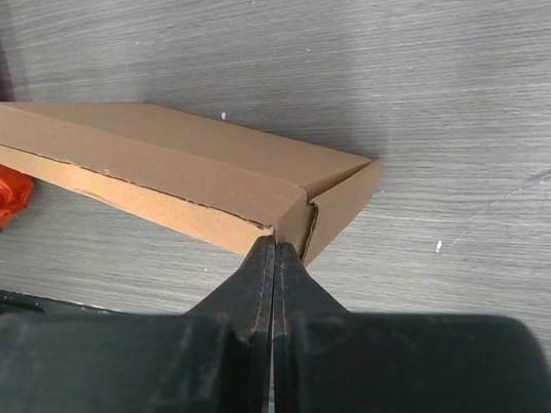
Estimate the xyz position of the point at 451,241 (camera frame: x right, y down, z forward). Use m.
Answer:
(0.120, 0.024, 0.272)

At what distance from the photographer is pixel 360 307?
1.012ft

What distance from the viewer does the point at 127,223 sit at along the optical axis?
37.5cm

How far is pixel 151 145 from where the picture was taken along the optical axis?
0.626 feet

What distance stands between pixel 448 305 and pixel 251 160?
0.610 feet

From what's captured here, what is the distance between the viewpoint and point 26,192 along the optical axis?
38.5 centimetres

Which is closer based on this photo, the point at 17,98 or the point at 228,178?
the point at 228,178

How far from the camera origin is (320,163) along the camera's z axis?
21.8 cm

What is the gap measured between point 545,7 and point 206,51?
0.727 ft

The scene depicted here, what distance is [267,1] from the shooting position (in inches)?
10.97

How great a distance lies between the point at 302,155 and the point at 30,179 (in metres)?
0.299

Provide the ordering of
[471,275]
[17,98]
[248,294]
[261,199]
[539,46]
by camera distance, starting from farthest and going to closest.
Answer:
[17,98] → [471,275] → [539,46] → [261,199] → [248,294]

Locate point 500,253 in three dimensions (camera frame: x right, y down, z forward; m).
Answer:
(0.149, 0.031, 0.262)

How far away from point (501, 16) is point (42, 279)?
1.570 ft

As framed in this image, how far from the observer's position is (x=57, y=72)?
0.362 meters

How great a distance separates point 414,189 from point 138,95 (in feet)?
0.767

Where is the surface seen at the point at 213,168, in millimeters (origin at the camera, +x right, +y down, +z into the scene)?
(-27, -16, 175)

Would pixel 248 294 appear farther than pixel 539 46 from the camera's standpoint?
No

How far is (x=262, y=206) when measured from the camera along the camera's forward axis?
0.154 m

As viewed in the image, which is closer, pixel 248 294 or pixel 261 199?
pixel 248 294

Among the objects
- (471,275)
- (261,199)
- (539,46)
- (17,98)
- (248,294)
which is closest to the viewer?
(248,294)

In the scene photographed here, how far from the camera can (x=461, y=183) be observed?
261 millimetres

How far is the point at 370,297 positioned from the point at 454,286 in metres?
0.060
